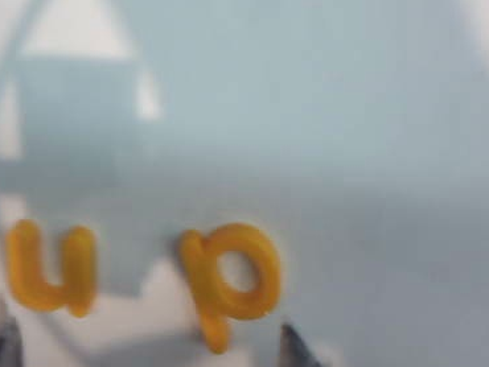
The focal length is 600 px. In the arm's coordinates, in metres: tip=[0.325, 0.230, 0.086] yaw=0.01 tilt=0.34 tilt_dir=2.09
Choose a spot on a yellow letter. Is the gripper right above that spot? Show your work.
Yellow letter: at (217, 300)
Where the gripper would land: (205, 202)
Error right in the picture ≈ 0.004 m
Error up in the picture ≈ -0.025 m
Picture right, in the arm's axes = (cos(yaw), sin(yaw)) = (cos(0.01), sin(0.01)) = (1.000, 0.010)
Picture up, in the arm's axes = (-sin(yaw), cos(yaw)) = (-0.010, 1.000)
Move = error right · picture right + error up · picture up = 0.004 · (1.000, 0.010) + (-0.025) · (-0.010, 1.000) = (0.004, -0.025) m
New position = tip + move = (0.325, 0.230) + (0.004, -0.025) = (0.329, 0.205) m
Length of the move = √(0.004² + (-0.025)²) = 0.025 m
Lined up (within 0.02 m)? 0.025 ≥ 0.02, so no
